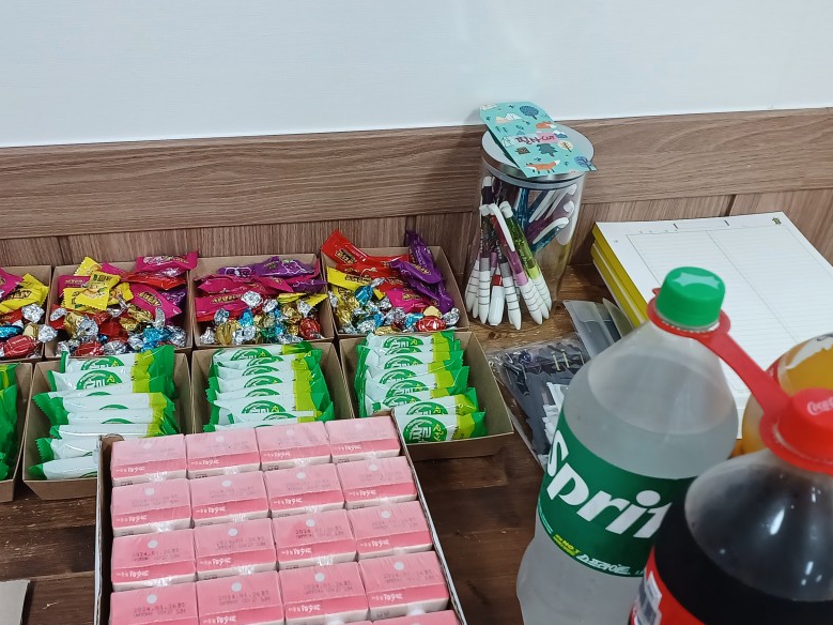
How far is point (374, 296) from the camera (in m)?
0.901
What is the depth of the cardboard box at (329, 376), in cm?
78.8
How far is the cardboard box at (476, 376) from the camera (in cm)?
81.1
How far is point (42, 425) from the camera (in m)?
0.751
